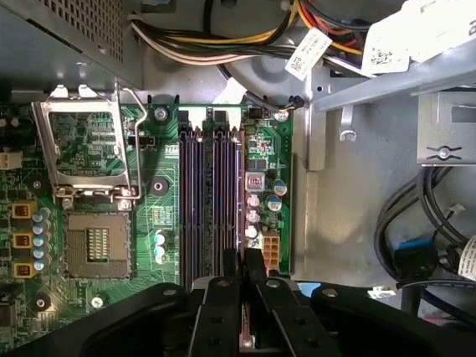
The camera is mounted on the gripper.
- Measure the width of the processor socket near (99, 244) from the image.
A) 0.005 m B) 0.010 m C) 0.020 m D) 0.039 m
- D
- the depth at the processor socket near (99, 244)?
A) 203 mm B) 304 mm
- A
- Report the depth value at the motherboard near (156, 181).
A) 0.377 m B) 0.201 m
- B
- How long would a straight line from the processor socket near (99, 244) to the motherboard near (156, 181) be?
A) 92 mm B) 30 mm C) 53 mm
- C
